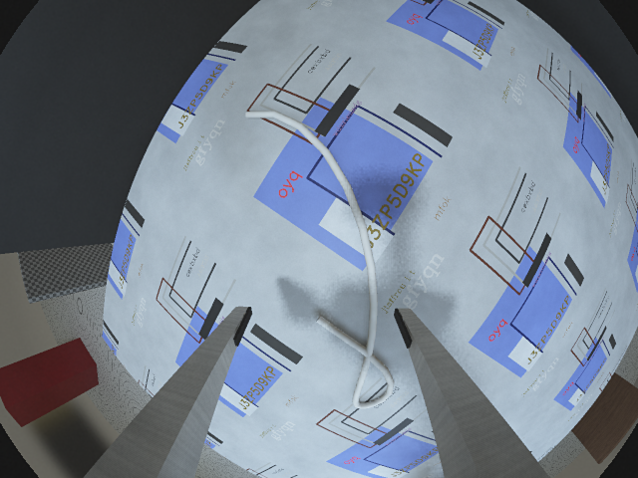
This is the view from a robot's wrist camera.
Q: how far away is pixel (270, 18) from the camera in this shot
I need it in cm. Round it. Answer in a sentence.
A: The camera sees pixel (270, 18) at a depth of 16 centimetres.
Q: Quick check: how far is pixel (270, 18) from pixel (536, 250)? I need it in cm. Round it. Answer in a sentence.
A: In the real scene, pixel (270, 18) and pixel (536, 250) are separated by 35 centimetres, point to point.
Q: Need the closer of pixel (174, 293) and pixel (536, 250) to the camera. Answer in a sentence.
A: Weighing pixel (174, 293) against pixel (536, 250) for camera distance, the nearer is pixel (536, 250).
Q: What's the camera's distance to pixel (249, 240)? I need it in cm. Round it. Answer in a sentence.
A: Seen from the camera, pixel (249, 240) lies at a depth of 18 centimetres.
Q: Give me the range from the camera to pixel (335, 170). I need it in cm. Round it. Answer in a sentence.
A: From the viewpoint of this photo, pixel (335, 170) is 16 centimetres away.
Q: How far back from the lens is pixel (273, 350)? I need it in cm. Round it. Answer in a sentence.
A: From the lens, pixel (273, 350) is about 18 centimetres away.
Q: I'd like the distance from the camera to pixel (272, 290). I need it in cm. Round it. Answer in a sentence.
A: The distance from the camera to pixel (272, 290) is 17 centimetres.
